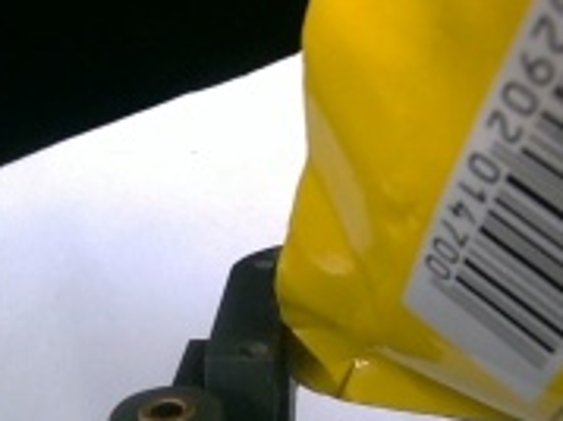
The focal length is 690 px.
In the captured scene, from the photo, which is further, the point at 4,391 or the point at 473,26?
the point at 4,391

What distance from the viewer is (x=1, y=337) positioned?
0.979 ft

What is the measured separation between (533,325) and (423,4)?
2.9cm

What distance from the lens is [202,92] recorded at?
41.6 cm

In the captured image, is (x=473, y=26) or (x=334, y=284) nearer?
(x=473, y=26)

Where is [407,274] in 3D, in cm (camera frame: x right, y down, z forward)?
(1.3, 0.6, 6.7)

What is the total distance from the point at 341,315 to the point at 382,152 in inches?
0.93

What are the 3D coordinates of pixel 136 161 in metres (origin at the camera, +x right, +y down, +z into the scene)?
(-0.077, -0.025, 0.377)

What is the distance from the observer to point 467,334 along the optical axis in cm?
6.4

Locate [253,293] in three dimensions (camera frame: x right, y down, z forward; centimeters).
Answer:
(-0.4, 1.2, 9.5)

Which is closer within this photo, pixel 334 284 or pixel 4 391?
pixel 334 284

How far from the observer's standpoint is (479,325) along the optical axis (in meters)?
0.063

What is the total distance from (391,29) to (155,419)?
47 millimetres

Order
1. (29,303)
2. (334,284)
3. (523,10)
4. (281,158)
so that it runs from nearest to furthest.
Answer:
(523,10) < (334,284) < (29,303) < (281,158)

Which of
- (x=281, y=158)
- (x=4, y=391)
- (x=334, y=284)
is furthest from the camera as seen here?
(x=281, y=158)

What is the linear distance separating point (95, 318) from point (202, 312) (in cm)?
4.8

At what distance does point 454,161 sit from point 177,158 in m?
0.322

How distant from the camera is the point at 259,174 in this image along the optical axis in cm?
35.0

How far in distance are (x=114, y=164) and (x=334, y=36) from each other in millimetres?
325

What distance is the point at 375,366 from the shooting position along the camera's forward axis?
0.081 m

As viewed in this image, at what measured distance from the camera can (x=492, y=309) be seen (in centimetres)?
6.1

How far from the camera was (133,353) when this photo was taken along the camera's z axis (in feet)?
0.909

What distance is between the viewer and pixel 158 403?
0.074 metres
